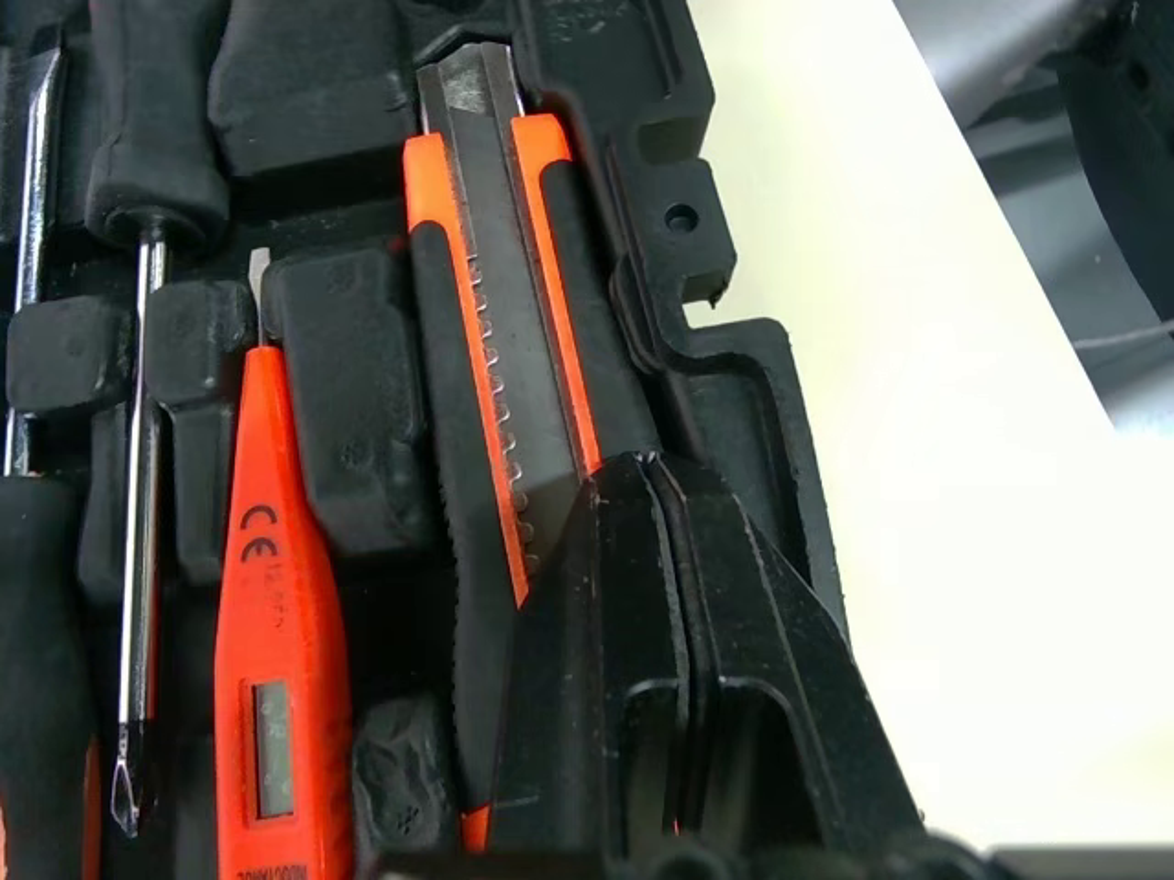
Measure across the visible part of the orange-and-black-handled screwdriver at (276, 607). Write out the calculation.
True span ≈ 1.5 cm
Opposite edges: (221, 609), (338, 606)
Span in the image = √((338 - 221)² + (609 - 606)²) = 117 px
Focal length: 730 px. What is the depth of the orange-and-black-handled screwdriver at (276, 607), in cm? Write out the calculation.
Distance = focal length × true span / span in the image = 730 × 1.5 / 117 = 9.4 cm
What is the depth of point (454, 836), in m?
0.091
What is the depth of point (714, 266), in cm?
10.3
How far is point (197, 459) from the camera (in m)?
0.109
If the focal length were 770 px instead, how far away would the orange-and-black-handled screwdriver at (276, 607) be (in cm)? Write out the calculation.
Distance = focal length × true span / span in the image = 770 × 1.5 / 117 = 9.9 cm
